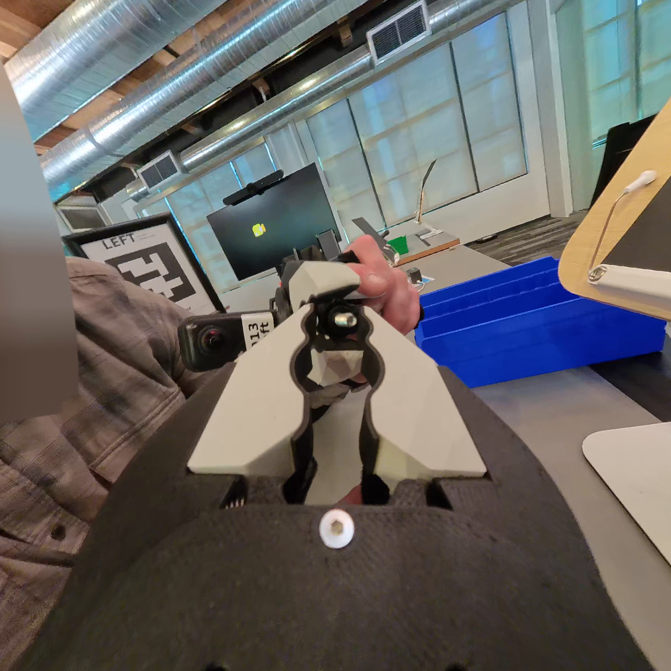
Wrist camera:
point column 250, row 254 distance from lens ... 4.1 m.
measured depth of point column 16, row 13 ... 2.3 m.
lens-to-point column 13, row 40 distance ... 2.4 m.
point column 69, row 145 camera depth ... 3.2 m.
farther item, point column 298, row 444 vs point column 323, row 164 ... Point column 323, row 164.
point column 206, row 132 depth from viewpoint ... 4.4 m.
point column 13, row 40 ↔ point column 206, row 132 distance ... 2.3 m.
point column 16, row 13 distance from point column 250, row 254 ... 2.7 m.
